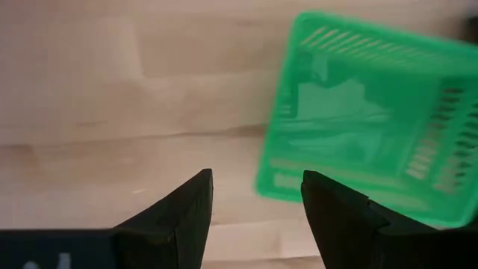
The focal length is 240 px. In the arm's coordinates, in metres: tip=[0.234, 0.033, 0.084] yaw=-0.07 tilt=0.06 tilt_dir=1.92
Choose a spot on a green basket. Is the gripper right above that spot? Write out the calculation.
Green basket: pixel (374, 125)
Where the gripper would land: (252, 121)
Error right in the picture ≈ 0.107 m
Error up in the picture ≈ -0.004 m
Picture right, in the arm's axes = (cos(yaw), sin(yaw)) = (cos(-0.07), sin(-0.07)) = (0.998, -0.070)
Picture up, in the arm's axes = (-sin(yaw), cos(yaw)) = (0.070, 0.998)
Move = error right × picture right + error up × picture up = 0.107 × (0.998, -0.070) + (-0.004) × (0.070, 0.998) = (0.107, -0.011) m
Goal = tip + move = (0.234, 0.033) + (0.107, -0.011) = (0.341, 0.022) m
Length of the move = √(0.107² + (-0.011)²) = 0.108 m
Lined up (within 0.02 m)? 0.108 ≥ 0.02, so no
